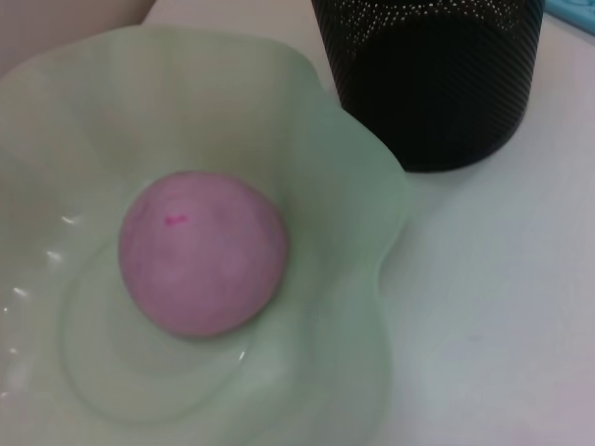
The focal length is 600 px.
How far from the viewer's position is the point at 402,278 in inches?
9.34

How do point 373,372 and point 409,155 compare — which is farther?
point 409,155

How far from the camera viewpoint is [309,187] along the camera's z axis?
9.10 inches

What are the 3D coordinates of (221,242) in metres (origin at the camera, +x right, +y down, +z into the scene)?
(-0.027, 0.007, 0.213)

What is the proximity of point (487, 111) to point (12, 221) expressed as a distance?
0.674 ft

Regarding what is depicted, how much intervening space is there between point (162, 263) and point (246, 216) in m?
0.035

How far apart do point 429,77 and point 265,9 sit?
0.145 metres

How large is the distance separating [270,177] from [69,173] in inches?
3.69

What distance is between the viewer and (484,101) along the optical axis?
0.222 m

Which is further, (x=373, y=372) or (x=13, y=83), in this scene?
(x=13, y=83)

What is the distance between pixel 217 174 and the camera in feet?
0.761

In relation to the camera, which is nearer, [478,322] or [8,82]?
[478,322]

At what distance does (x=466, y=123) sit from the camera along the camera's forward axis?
0.229 meters

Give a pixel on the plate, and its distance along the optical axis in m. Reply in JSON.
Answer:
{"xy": [331, 180], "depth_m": 0.219}

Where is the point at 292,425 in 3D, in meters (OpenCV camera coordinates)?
(-0.002, 0.070, 0.206)

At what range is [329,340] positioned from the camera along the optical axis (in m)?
0.207

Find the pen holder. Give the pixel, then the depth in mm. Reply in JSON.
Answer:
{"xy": [429, 82], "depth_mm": 207}

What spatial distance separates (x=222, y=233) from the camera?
0.214 meters

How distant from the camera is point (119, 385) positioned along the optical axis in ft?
0.803
